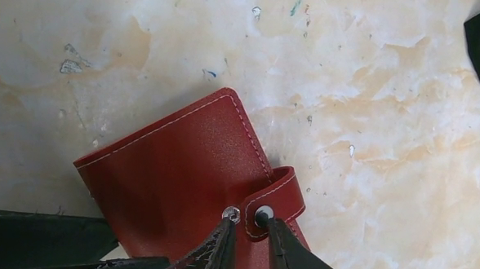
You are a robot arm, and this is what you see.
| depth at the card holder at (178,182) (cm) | 14.8 |
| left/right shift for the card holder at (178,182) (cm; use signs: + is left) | 3.1 |
